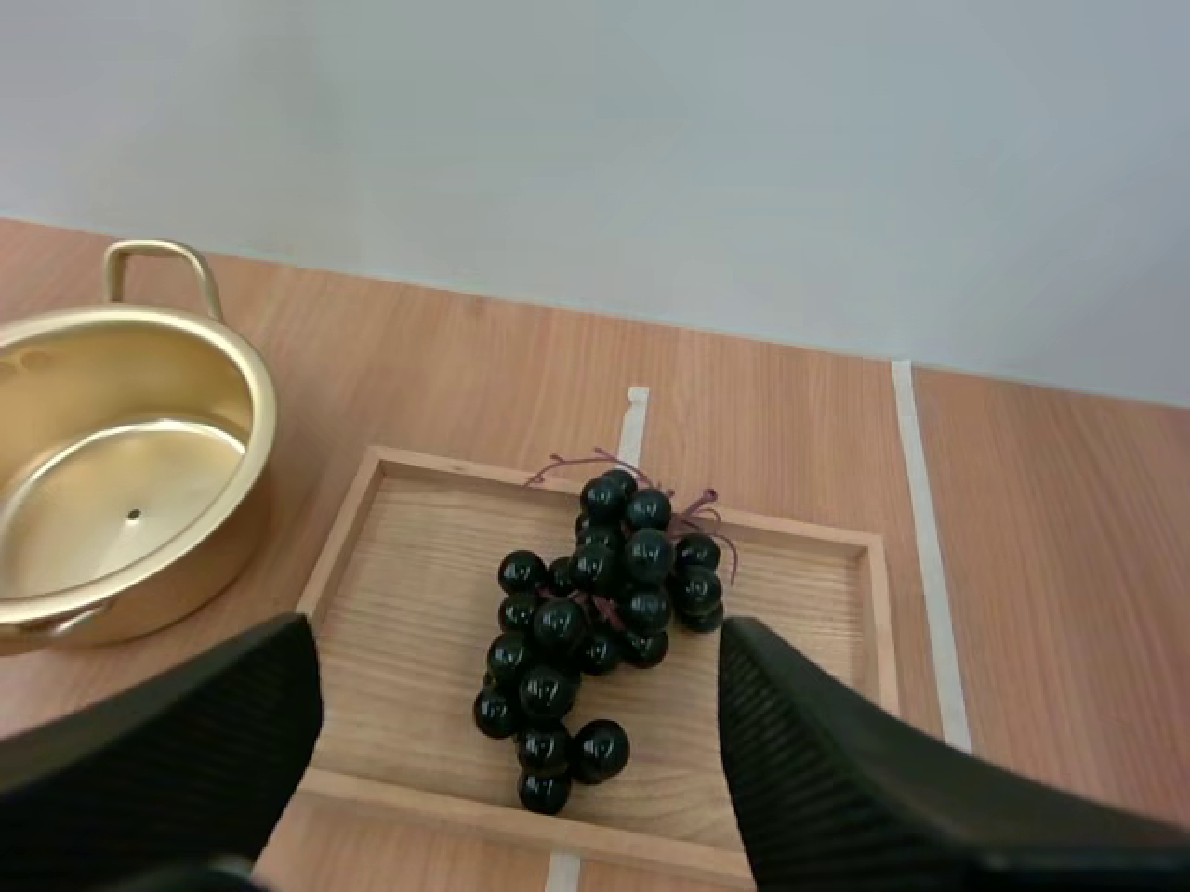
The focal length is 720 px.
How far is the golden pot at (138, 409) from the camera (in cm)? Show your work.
Physical size ≈ 18.5 cm
Opposite edges: (138, 240), (138, 634)
Size in the image = 634 - 240 = 394 px
Depth = focal length × physical size / size in the image = 720 × 18.5 / 394 = 33.8 cm
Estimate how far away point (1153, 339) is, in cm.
41.3
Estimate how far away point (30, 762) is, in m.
0.065
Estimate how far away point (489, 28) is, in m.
0.334
